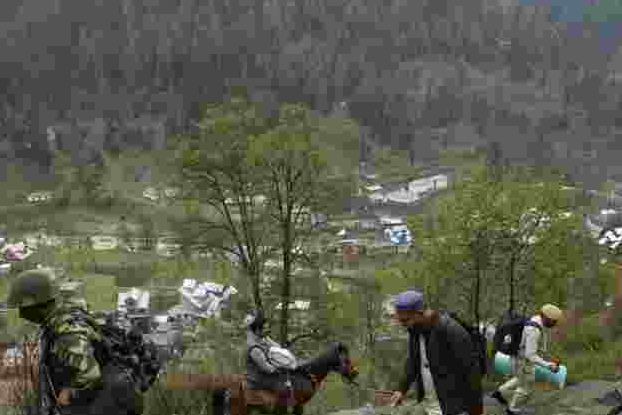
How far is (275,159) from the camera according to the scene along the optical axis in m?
18.5

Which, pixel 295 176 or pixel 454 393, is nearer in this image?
pixel 454 393

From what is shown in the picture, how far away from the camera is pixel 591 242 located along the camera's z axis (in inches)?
810

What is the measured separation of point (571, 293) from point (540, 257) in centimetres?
824

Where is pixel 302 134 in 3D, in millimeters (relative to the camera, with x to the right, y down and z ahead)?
(-219, -2177, 18627)

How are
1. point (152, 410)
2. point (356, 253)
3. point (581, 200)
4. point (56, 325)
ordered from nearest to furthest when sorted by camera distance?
point (56, 325) → point (152, 410) → point (581, 200) → point (356, 253)

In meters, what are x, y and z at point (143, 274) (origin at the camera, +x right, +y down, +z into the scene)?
(-16.03, 6.51, 62.76)

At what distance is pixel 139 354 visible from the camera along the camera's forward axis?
19.5 ft

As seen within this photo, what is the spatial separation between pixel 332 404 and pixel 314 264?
7.28 meters

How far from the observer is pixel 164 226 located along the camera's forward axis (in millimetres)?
76784

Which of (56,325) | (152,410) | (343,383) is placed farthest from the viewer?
(343,383)

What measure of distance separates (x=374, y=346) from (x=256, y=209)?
25.7 ft

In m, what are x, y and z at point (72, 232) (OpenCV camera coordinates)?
(-27.93, 2.96, 77.69)

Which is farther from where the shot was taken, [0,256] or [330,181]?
[0,256]

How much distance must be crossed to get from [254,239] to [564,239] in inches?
383

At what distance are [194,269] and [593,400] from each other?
49.6 m

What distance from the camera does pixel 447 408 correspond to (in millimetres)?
5748

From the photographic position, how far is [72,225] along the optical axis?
79.9 metres

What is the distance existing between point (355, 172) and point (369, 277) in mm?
25720

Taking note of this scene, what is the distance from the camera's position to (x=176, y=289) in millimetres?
58716

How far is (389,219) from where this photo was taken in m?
76.3

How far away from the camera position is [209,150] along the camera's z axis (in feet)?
61.7

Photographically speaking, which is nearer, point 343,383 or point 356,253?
point 343,383
